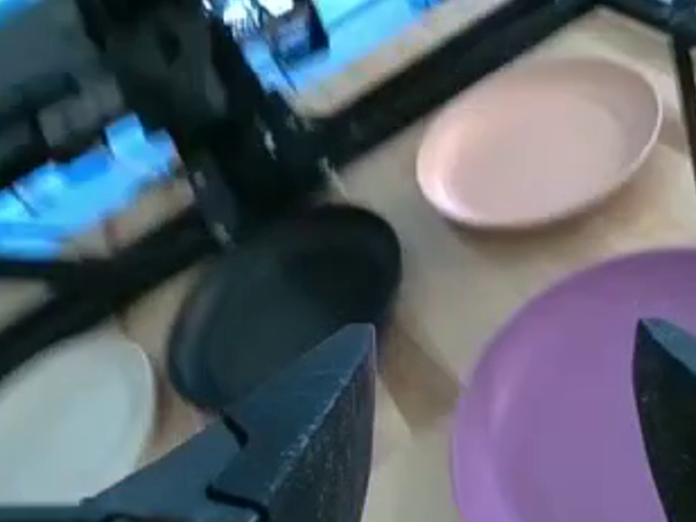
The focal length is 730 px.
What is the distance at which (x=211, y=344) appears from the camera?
581mm

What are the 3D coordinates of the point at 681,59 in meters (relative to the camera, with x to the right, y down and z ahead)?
(0.159, -0.096, 0.331)

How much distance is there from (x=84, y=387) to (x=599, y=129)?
46.7 cm

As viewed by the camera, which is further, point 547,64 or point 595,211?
point 547,64

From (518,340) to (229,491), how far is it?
0.332 metres

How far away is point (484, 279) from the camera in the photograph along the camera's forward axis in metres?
0.512

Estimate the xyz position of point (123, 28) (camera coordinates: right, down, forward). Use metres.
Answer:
(-0.131, -0.138, 0.446)

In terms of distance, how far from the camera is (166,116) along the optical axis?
0.447 meters

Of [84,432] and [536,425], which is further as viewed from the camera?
[84,432]

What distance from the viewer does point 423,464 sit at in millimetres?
434

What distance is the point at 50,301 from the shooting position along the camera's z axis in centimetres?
70.8

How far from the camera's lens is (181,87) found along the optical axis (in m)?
0.425

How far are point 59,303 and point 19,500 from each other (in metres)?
0.190

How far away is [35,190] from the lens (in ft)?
2.997

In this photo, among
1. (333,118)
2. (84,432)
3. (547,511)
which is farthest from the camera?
(333,118)

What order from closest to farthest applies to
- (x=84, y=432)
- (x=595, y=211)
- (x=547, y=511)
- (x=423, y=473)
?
1. (x=547, y=511)
2. (x=423, y=473)
3. (x=595, y=211)
4. (x=84, y=432)

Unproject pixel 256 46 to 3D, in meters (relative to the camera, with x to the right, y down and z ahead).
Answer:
(-0.056, -0.135, 0.467)

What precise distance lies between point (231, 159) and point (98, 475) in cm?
26.4

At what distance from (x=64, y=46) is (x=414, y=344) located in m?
0.794

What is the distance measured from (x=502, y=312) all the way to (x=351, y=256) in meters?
0.145

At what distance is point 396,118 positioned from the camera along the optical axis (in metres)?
0.688

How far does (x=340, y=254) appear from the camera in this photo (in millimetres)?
595

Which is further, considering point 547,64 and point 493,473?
point 547,64
